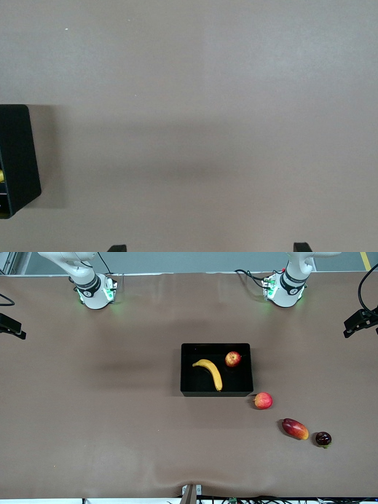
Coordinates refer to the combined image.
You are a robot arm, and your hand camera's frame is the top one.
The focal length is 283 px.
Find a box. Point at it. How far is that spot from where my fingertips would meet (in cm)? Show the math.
Where the fingertips would meet: pixel (211, 248), depth: about 16.4 cm
Box: pixel (16, 156), depth: about 59.3 cm
Ahead = object depth - fingertip depth = 59.3 - 16.4 = 42.9 cm
Right of the fingertips: about -44.2 cm
Down from the fingertips: about -3.8 cm
Distance = sqrt(ahead^2 + right^2 + down^2) = sqrt(42.9^2 + (-44.2)^2 + (-3.8)^2) = 61.7 cm
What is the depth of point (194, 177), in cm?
65.1
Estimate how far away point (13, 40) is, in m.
0.61
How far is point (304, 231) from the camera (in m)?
0.66
